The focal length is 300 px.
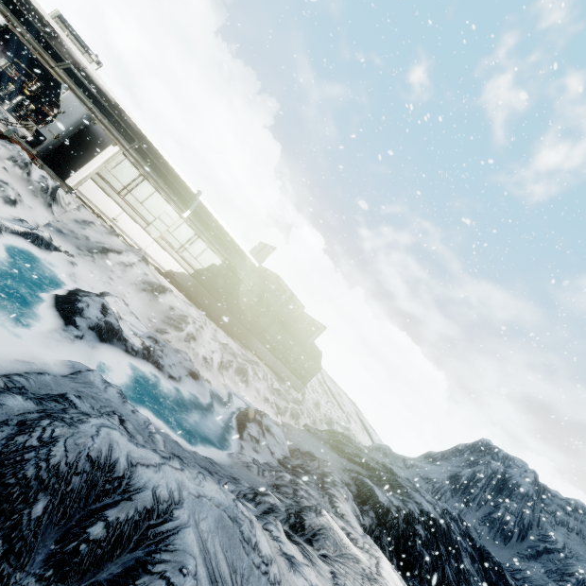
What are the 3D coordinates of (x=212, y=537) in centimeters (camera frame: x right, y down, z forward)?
(-62, 188, 233)

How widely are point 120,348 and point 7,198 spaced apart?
5627 millimetres

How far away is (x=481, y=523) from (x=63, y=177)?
35245mm

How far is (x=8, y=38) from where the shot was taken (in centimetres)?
1573

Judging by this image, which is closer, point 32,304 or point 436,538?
point 32,304

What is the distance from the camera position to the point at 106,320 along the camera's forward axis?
7.00 meters

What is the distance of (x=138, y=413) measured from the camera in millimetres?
4914

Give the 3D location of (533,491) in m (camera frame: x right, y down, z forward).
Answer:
(20.60, 16.97, 26.12)

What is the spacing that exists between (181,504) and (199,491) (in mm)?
267

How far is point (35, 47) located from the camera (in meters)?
11.5

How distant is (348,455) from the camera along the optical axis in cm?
1649

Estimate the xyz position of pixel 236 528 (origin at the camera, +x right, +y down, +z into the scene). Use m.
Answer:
(-0.48, 2.01, 2.58)

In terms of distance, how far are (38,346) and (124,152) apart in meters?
11.4

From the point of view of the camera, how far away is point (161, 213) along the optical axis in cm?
1472

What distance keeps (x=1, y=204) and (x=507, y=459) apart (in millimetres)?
39909

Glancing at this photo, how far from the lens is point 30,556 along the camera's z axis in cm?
161

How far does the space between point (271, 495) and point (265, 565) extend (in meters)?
2.62

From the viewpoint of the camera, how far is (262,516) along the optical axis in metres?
3.89

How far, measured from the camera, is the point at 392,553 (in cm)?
897

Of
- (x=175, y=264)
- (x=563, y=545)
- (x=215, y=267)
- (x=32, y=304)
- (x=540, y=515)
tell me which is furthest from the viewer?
(x=540, y=515)

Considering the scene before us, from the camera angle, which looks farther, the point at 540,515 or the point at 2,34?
the point at 540,515

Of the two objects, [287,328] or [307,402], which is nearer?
[287,328]

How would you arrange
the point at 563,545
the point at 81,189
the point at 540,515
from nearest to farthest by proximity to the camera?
the point at 81,189, the point at 563,545, the point at 540,515
